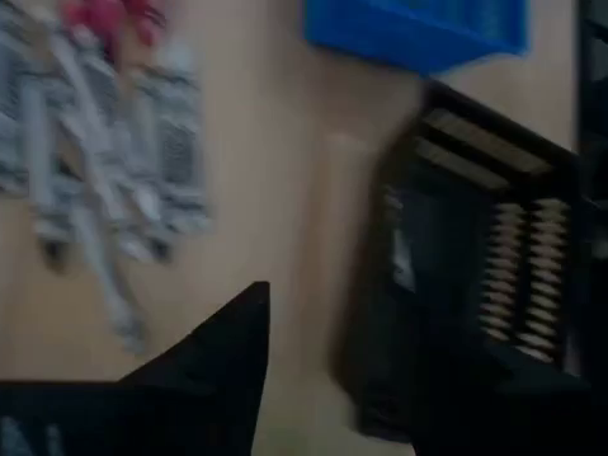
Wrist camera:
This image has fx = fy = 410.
Q1. How far from the camera would you say point (x=551, y=130) is, in centimetres? Answer in a sentence.
A1. That's 29.9 cm.

Q2. Camera distance of point (x=419, y=324), in centimetres? Answer in a sentence.
A2. Point (x=419, y=324) sits about 8.2 cm away.

Q3. Is point (x=356, y=306) at a shallower depth than point (x=457, y=335)? Return a boolean.
A3. false

Q4. how far past point (x=566, y=318) is point (x=439, y=228), depth-wise
[centimetres] Tell me briefly.
A4. Something like 3.6 cm.

